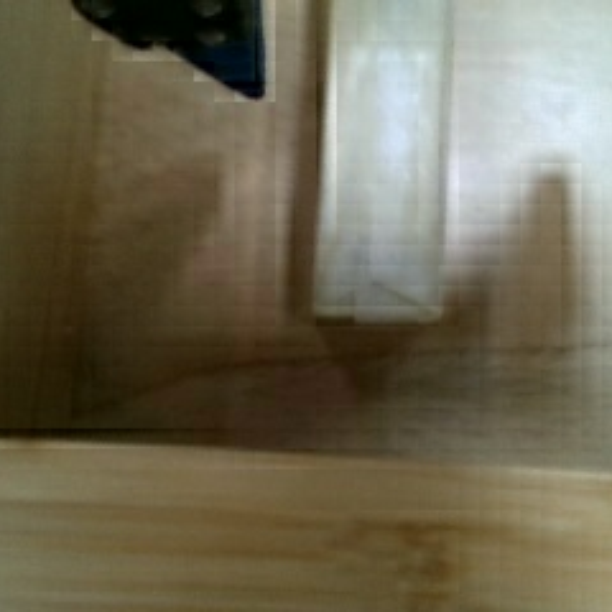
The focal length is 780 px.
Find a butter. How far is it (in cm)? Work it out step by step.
Pixel: (378, 164)
Edges: (323, 156), (448, 162)
Apparent size = sqrt((448 - 323)^2 + (162 - 156)^2) = 125 px
True size ≈ 3.0 cm
Distance = focal length * true size / apparent size = 780 * 3.0 / 125 = 18.7 cm
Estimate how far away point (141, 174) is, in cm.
22.3
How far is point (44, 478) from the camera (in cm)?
11.6
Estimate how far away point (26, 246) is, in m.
0.175
